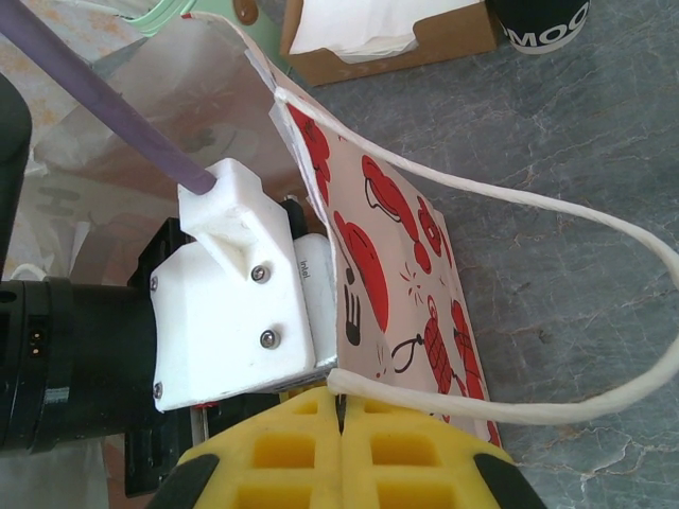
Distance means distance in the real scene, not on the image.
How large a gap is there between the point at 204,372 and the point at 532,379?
248 mm

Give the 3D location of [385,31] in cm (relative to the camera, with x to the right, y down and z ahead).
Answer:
(3.9, -20.3, 38.0)

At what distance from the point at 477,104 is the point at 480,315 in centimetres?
18.6

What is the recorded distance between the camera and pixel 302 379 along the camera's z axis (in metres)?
0.122

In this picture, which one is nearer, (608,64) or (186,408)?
(186,408)

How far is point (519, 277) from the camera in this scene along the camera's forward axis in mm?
313

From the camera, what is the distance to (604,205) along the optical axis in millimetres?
297

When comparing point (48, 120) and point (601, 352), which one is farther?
point (48, 120)

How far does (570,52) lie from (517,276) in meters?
0.191

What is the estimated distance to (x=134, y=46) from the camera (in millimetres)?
713

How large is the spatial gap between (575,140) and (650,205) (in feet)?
0.236

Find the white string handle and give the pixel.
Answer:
(594,408)

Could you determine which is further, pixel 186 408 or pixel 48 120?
pixel 48 120

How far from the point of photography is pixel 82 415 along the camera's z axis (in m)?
0.134

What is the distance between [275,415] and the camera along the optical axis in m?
0.075

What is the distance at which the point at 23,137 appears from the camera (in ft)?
0.285

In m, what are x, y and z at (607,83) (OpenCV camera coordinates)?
(0.203, -0.129, 0.316)

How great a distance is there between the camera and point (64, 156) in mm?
178
